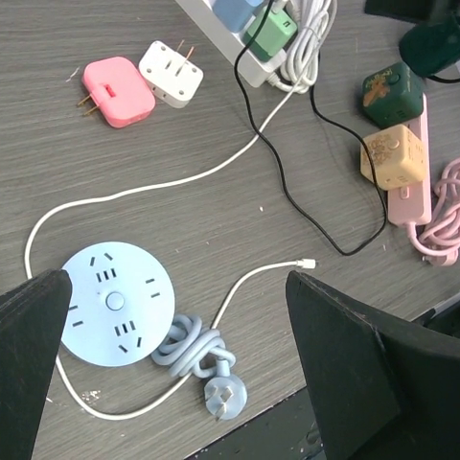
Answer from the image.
Keeping the gripper fixed, to line up with it the beige plastic cube socket would have to be pushed in this view to the left.
Carrying the beige plastic cube socket to the plug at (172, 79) means a horizontal move to the left in the frame.
For the plug versus the beige plastic cube socket in the camera frame, the vertical direction is up.
